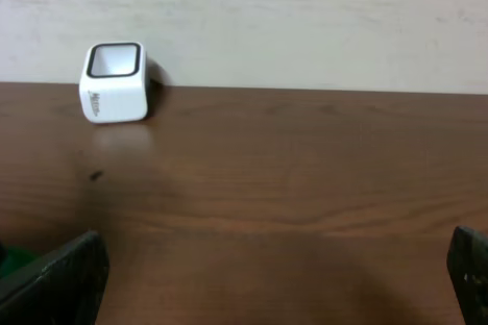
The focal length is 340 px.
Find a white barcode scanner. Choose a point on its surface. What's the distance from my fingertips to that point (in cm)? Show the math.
Where the fingertips would meet: pixel (271, 260), depth ≈ 9.5 cm
White barcode scanner: pixel (114, 79), depth ≈ 47.0 cm
Forward = object depth - fingertip depth = 47.0 - 9.5 = 37.5 cm
Right of the fingertips ≈ -22.0 cm
Down from the fingertips ≈ -11.4 cm
Distance = √(forward² + right² + down²) = √(37.5² + (-22.0)² + (-11.4)²) = 44.9 cm
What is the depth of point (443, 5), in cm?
53.7
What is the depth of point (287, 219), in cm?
33.3
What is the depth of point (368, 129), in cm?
48.9
